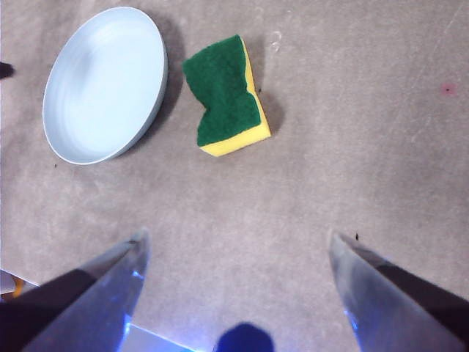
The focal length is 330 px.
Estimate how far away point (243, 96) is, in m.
0.30
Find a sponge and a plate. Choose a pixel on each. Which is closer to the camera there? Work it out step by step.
Sponge: pixel (233, 124), depth ≈ 29.4 cm
Plate: pixel (105, 92), depth ≈ 42.0 cm
Comparison: 29.4 < 42.0
Answer: sponge
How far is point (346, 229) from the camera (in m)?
0.27
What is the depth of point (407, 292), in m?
0.07
